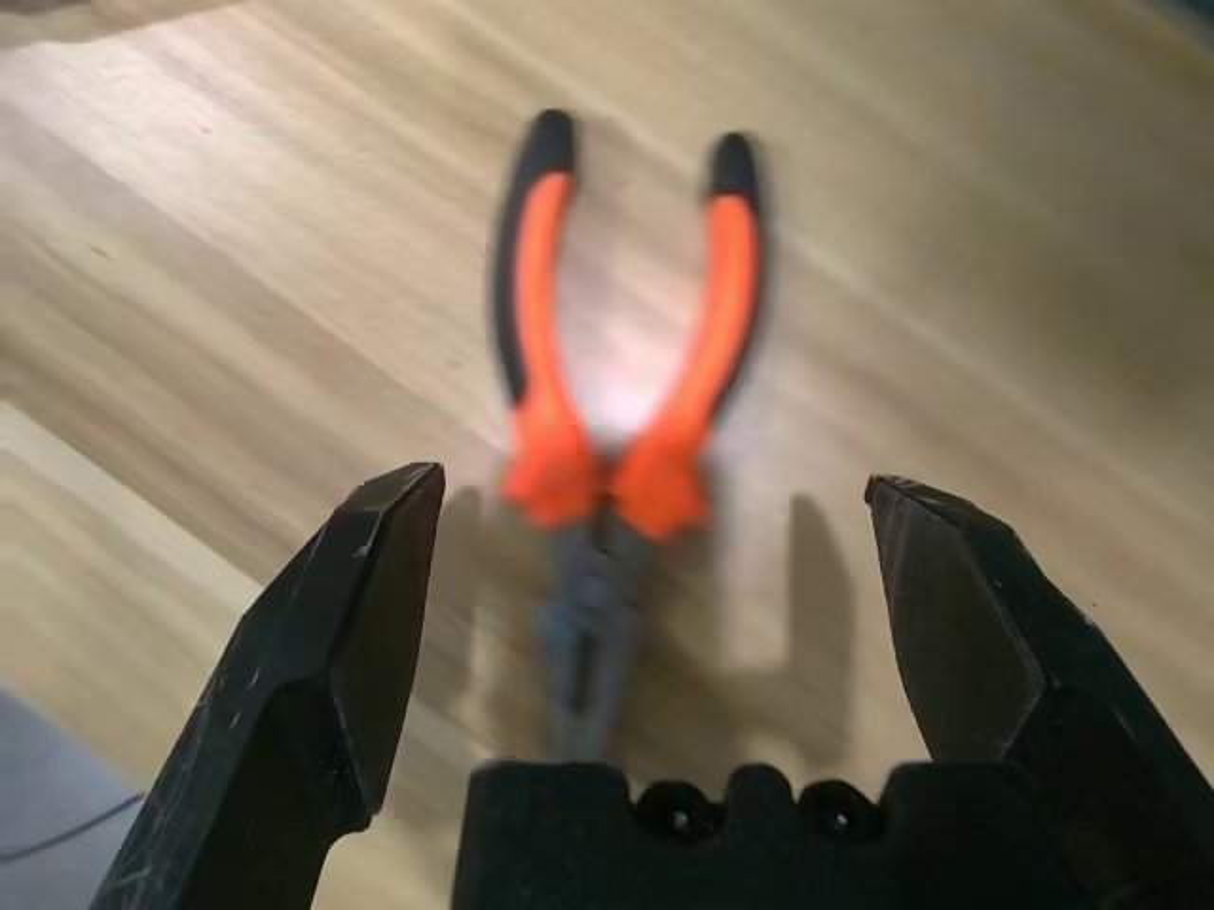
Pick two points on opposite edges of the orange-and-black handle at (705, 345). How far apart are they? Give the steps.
Physical size ≈ 8.5 cm
Edge pixels: (646, 536), (758, 174)
Size in the image = sqrt((758 - 646)^2 + (536 - 174)^2) = 379 px
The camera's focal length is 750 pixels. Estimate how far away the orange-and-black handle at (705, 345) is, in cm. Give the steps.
Distance = focal length * physical size / size in the image = 750 * 8.5 / 379 = 16.8 cm
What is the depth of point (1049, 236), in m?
0.171
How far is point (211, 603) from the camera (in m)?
0.170
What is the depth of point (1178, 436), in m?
0.167
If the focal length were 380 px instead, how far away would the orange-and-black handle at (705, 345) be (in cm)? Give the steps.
Distance = focal length * physical size / size in the image = 380 * 8.5 / 379 = 8.5 cm
